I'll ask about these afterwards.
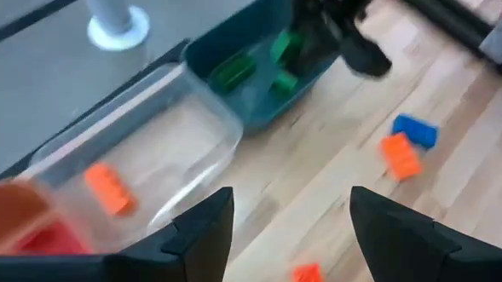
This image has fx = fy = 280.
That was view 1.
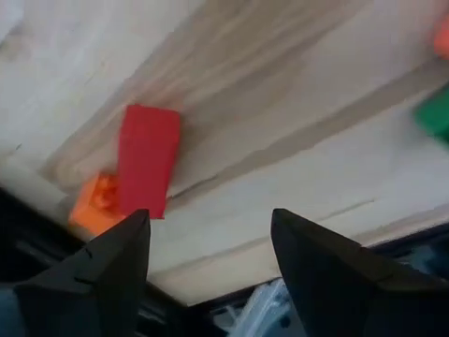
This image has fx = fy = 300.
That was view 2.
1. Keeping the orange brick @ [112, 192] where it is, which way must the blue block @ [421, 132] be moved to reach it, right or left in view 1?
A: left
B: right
A
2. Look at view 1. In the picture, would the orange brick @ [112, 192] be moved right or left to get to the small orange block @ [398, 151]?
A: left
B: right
B
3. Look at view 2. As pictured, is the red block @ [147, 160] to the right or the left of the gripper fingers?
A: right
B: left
B
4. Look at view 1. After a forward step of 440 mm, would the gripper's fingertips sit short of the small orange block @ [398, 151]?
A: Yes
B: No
B
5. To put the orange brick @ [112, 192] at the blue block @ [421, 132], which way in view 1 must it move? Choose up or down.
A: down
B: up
B
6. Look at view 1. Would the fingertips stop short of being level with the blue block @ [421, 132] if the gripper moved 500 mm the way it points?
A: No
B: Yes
A
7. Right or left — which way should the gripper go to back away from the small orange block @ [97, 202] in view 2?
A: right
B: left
A
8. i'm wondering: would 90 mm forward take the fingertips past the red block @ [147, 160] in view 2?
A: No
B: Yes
B
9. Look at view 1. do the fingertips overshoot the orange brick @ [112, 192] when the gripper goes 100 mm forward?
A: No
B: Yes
A
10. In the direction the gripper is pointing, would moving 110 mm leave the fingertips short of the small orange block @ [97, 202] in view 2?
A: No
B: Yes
A
